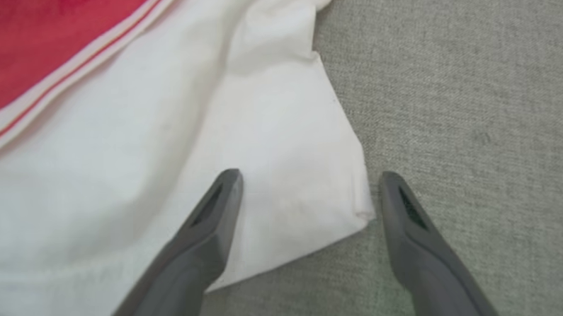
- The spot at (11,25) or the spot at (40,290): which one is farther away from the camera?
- Probably the spot at (11,25).
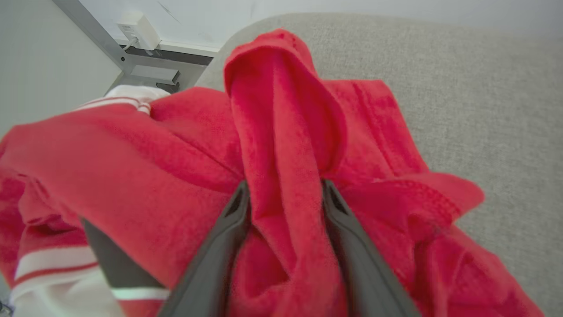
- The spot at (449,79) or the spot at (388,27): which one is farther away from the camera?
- Probably the spot at (388,27).
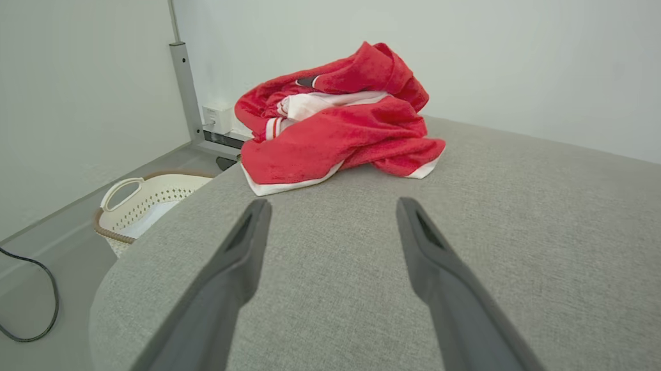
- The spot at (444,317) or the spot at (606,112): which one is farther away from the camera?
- Probably the spot at (606,112).
